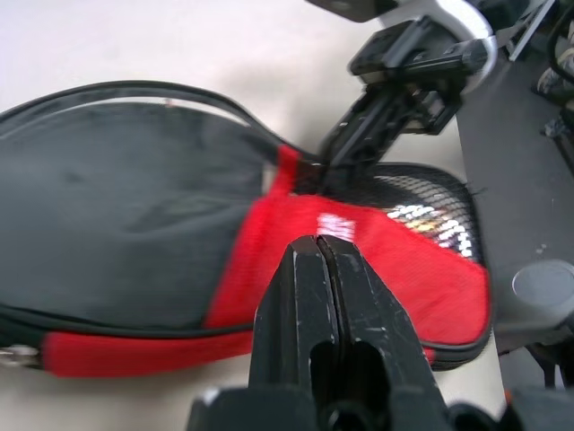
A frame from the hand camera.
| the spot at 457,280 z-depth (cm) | 15.4 |
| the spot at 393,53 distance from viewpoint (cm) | 16.7 |
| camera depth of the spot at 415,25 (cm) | 16.7 |
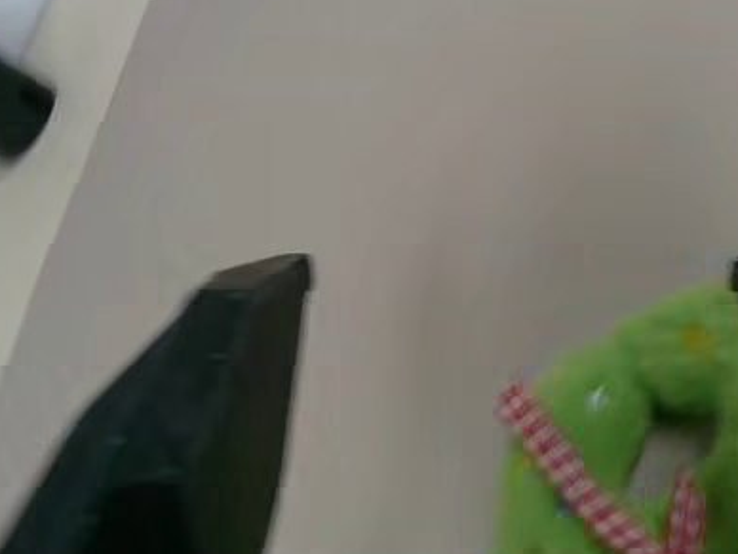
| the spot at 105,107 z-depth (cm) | 45.9 |
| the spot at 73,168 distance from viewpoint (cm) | 45.5 |
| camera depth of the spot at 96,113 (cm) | 46.4 |
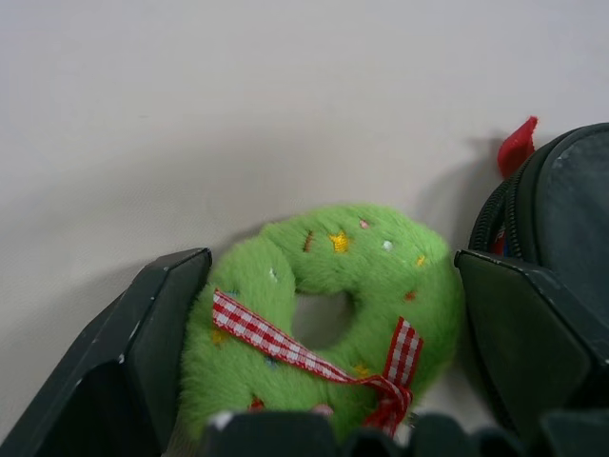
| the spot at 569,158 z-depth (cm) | 12.1 |
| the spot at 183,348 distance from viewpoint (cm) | 7.9 |
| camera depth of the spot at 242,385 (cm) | 7.9 |
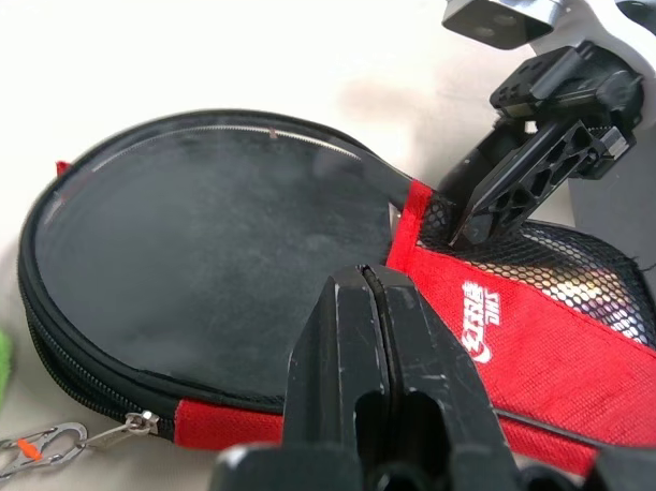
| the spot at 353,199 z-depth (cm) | 20.5 |
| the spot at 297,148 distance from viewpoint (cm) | 22.2 |
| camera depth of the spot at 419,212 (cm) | 19.5 |
